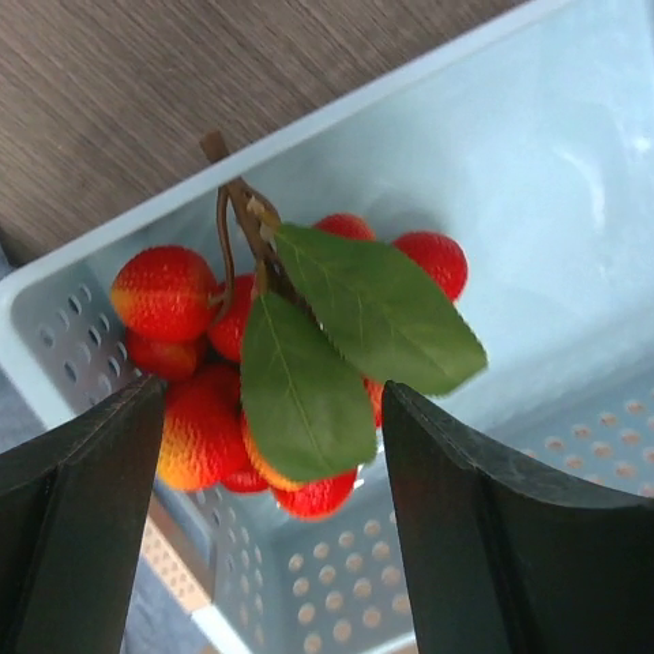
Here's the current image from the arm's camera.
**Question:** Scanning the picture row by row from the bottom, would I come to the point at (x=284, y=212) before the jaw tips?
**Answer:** no

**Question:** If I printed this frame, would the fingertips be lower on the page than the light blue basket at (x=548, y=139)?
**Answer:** yes

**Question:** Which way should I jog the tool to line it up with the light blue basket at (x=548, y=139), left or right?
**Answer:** right

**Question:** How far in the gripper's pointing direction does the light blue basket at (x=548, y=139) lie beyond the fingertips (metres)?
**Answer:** 0.136

